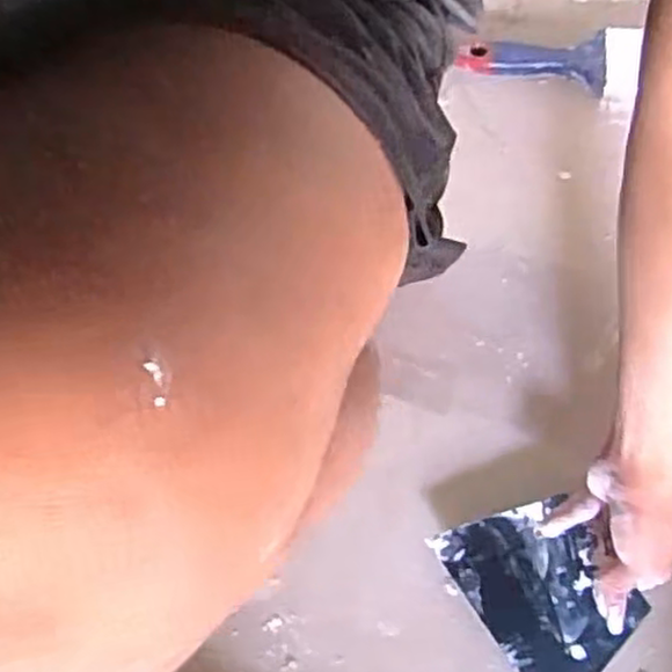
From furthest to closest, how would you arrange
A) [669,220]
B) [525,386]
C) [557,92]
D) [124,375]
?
[557,92] > [525,386] > [669,220] > [124,375]

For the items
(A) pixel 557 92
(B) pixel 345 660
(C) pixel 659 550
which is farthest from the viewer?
(A) pixel 557 92

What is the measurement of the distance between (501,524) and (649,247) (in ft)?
0.796

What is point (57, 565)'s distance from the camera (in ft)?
0.490

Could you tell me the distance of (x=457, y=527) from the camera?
1.745 ft

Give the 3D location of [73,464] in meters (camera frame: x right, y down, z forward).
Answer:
(-0.048, 0.024, 0.149)

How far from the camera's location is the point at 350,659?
1.698 ft

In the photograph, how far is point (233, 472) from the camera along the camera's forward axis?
171 millimetres

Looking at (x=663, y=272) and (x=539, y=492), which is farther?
(x=539, y=492)

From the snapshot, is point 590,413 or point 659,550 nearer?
point 659,550

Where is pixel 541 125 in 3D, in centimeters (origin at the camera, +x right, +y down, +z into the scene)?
(16.6, -16.6, 68.0)

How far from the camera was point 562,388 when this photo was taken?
57.6 cm

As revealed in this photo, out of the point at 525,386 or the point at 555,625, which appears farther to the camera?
the point at 525,386

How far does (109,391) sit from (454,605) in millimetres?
419

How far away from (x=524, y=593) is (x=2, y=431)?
1.453ft

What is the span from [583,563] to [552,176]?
31.3 cm

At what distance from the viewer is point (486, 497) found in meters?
0.548

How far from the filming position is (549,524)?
0.512 m

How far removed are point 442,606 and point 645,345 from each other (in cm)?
23.1

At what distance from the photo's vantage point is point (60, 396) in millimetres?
150

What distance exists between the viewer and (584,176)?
0.661 m

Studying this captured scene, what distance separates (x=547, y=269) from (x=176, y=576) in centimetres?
51.8

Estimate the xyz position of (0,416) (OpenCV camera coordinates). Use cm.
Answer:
(-6.0, 1.5, 14.6)
